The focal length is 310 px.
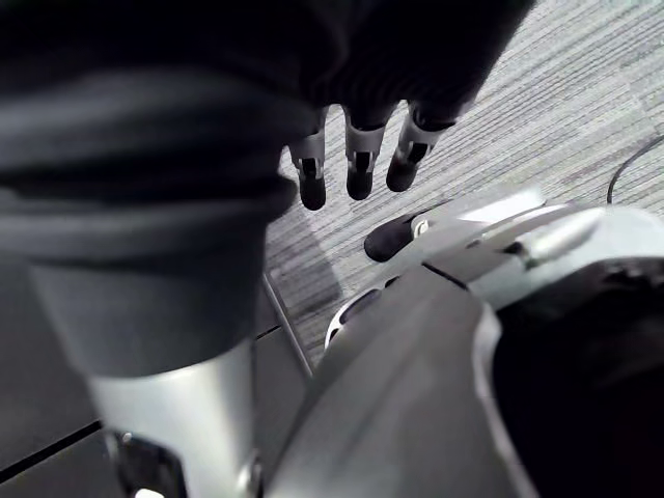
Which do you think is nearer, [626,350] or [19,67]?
[19,67]

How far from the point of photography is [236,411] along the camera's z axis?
0.065 metres

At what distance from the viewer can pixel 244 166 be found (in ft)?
0.163

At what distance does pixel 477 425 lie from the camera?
0.063 metres

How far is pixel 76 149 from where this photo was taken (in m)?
0.032

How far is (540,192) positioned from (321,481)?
0.587 metres

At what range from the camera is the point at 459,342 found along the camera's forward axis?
0.081 m

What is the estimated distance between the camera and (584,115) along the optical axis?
0.480 meters

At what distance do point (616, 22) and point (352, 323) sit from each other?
2.178 ft

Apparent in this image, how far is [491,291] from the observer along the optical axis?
0.300ft

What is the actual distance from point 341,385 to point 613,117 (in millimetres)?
628

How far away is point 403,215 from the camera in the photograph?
590mm

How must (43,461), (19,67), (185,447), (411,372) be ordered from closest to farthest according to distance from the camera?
1. (19,67)
2. (185,447)
3. (411,372)
4. (43,461)

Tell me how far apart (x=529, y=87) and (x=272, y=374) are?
0.578m

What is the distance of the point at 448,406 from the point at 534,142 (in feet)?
1.906

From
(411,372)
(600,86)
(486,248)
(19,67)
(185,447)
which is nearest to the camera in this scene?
(19,67)

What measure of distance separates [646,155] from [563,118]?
0.417 feet

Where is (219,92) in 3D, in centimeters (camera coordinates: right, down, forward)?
(-1.3, -2.0, 3.8)

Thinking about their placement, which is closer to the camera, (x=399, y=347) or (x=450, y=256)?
(x=399, y=347)

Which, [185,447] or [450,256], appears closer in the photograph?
[185,447]

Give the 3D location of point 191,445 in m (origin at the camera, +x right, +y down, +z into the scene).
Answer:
(-0.024, 0.034, 0.058)

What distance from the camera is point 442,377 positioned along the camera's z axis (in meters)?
0.075

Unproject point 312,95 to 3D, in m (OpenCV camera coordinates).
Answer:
(-0.002, -0.030, 0.057)
